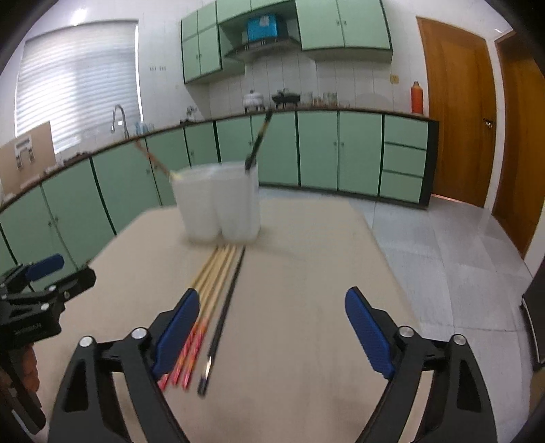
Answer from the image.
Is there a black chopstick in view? Yep.
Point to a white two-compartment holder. (217, 201)
